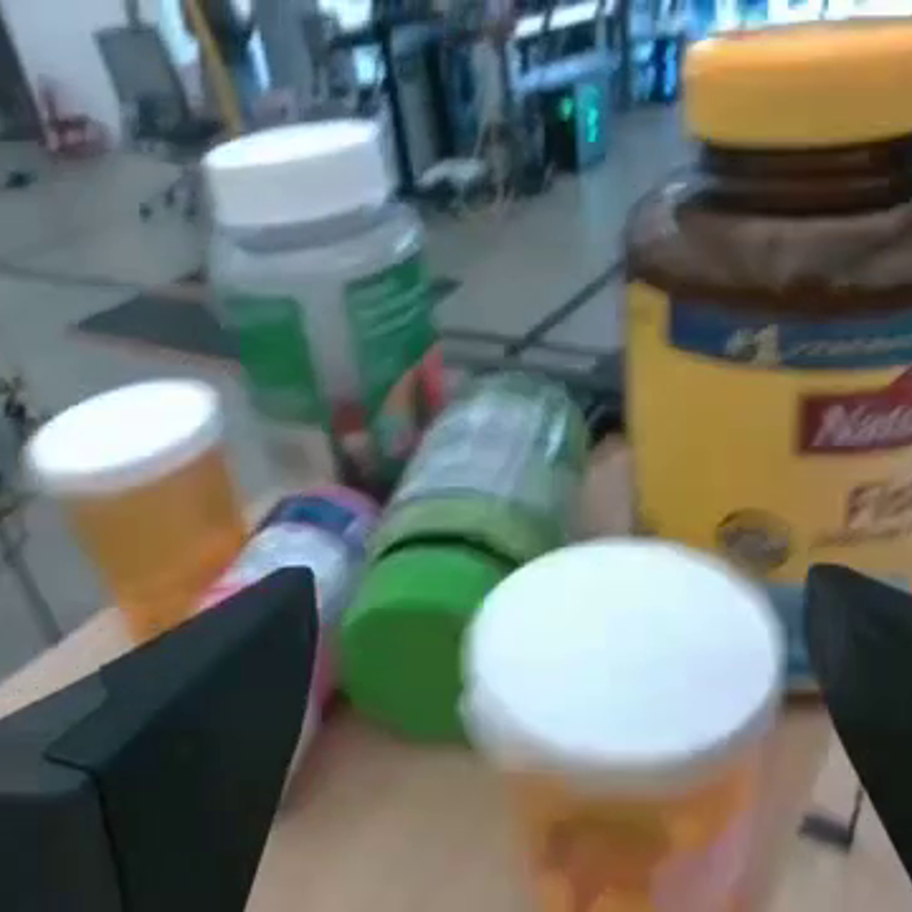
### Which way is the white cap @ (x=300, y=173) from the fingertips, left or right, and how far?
left: 0.061 m

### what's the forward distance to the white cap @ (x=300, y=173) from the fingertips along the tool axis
0.133 m

